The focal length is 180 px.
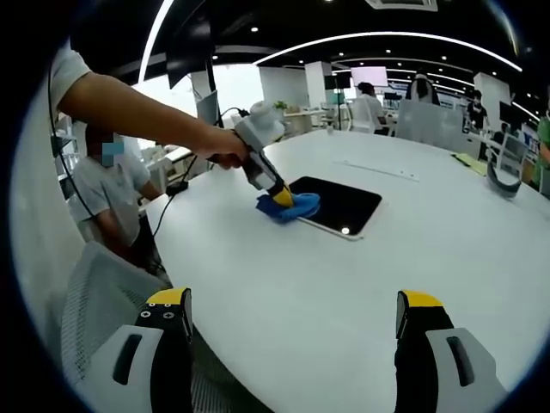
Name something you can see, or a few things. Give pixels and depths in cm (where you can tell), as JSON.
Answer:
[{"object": "mirror", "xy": [338, 206]}, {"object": "cloth", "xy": [293, 211], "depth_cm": 33.7}]

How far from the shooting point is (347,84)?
9.944 feet

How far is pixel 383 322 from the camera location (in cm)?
15.3

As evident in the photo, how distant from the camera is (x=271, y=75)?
427.7cm

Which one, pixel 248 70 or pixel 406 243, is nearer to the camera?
pixel 406 243

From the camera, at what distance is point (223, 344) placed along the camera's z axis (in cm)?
15.8

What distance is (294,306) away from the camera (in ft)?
0.643

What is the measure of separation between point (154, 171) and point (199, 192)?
1.596 m

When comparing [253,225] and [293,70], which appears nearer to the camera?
[253,225]

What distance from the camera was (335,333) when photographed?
15.7 centimetres

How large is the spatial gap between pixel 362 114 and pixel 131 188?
2.475m

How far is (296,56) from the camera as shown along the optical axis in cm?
397.6

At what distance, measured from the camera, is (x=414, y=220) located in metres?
0.282

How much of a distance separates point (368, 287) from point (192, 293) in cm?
24.5

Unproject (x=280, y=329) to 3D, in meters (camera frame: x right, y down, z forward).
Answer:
(-0.003, 0.135, 0.173)

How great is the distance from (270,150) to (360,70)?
281.8cm

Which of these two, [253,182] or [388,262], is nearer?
[388,262]

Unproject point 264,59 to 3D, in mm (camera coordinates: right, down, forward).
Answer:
(-536, -4191, 3783)
